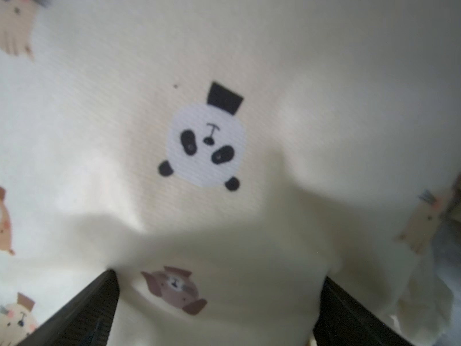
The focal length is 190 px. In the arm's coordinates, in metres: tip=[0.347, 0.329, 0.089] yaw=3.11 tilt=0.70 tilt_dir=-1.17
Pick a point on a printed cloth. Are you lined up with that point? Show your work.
Printed cloth: pixel (206, 89)
Spot straight below the gripper: (203, 282)
Error right in the image ~ 0.015 m
Error up in the image ~ 0.069 m
Image right, in the arm's axes = (cos(yaw), sin(yaw)) = (cos(3.11), sin(3.11)) = (-1.000, 0.032)
Image up, in the arm's axes = (-sin(yaw), cos(yaw)) = (-0.032, -1.000)
Move = error right * image right + error up * image up = 0.015 * (-1.000, 0.032) + 0.069 * (-0.032, -1.000) = (-0.017, -0.069) m
New position = tip + move = (0.347, 0.329) + (-0.017, -0.069) = (0.330, 0.260) m
Distance to move = sqrt((-0.017)**2 + (-0.069)**2) = 0.071 m
Lined up (within 0.02 m)? 0.071 >= 0.02, so no
